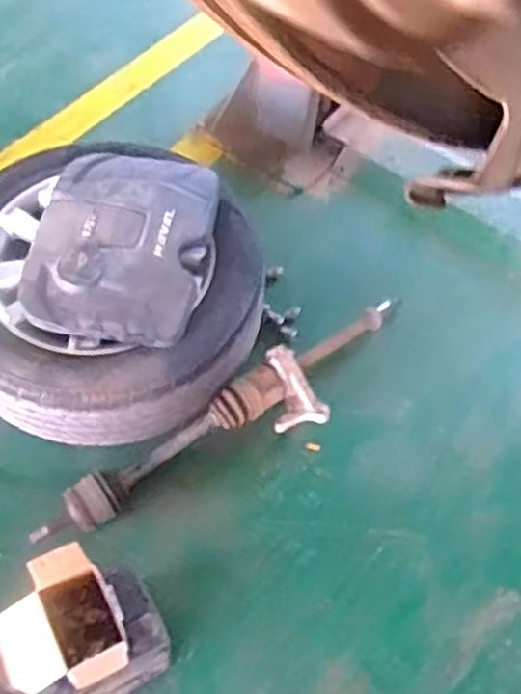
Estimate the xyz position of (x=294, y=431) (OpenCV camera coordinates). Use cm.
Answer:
(7.1, 17.5, 159.7)

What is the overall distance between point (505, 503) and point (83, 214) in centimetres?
103.0

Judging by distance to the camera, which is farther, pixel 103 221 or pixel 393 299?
pixel 393 299

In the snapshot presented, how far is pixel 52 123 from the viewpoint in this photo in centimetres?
193.4

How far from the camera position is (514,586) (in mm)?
1481

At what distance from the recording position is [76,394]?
4.616 ft

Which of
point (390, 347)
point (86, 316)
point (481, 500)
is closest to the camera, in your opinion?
point (86, 316)

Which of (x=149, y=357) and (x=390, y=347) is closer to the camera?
(x=149, y=357)

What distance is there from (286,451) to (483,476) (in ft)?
1.34

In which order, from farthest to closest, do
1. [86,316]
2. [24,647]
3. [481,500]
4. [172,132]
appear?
[172,132] → [481,500] → [86,316] → [24,647]

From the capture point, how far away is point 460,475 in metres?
1.58

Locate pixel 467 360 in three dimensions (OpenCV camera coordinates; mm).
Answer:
(465, 29, 1732)

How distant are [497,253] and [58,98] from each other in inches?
51.38

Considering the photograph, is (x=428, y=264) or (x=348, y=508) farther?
(x=428, y=264)

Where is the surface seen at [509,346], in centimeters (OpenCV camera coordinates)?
(56.5, -0.1, 174.5)

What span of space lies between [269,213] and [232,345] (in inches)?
19.23

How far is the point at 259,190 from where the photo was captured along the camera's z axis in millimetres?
1883

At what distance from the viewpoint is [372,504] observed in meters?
1.54

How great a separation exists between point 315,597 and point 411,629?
185 millimetres

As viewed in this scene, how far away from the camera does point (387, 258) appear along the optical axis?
187.1cm

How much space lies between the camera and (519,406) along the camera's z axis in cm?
166.4

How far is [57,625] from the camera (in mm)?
1184

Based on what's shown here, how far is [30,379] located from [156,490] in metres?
0.33
